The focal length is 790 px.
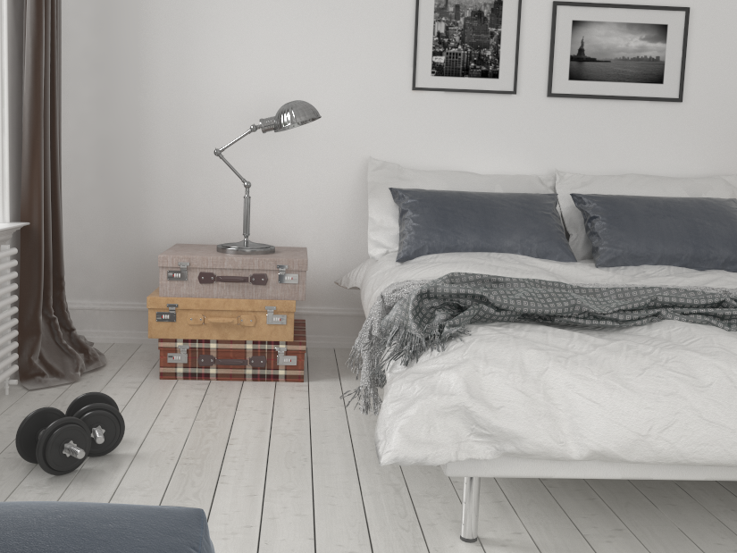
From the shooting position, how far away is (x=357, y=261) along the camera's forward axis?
4190mm

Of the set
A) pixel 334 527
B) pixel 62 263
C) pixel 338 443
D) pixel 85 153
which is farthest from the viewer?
pixel 85 153

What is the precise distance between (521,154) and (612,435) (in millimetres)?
2497

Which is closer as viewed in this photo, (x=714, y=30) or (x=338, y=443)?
(x=338, y=443)

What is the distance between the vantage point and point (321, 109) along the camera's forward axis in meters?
4.06

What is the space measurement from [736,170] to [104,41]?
3.38m

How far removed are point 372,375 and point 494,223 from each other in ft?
3.98

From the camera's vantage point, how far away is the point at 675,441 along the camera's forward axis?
1926mm

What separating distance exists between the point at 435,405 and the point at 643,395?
51 centimetres

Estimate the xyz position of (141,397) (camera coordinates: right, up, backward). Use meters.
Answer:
(-0.92, -0.49, -3.20)

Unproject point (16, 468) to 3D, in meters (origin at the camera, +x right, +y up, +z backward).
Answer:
(-1.09, -0.59, -2.43)

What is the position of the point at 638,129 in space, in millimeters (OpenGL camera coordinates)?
(1425, 780, -4221)

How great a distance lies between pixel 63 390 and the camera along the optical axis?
324cm

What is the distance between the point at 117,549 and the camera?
3.73 feet

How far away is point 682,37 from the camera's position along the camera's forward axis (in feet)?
13.7

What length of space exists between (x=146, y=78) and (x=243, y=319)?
1421mm

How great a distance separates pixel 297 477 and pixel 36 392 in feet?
4.46

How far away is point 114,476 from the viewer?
2403mm

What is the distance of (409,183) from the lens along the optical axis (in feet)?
12.7

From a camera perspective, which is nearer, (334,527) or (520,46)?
(334,527)

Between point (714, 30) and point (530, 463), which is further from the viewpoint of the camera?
point (714, 30)

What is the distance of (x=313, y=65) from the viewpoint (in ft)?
13.2

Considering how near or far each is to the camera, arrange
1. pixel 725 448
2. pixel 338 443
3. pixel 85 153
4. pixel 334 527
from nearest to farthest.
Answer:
pixel 725 448 < pixel 334 527 < pixel 338 443 < pixel 85 153
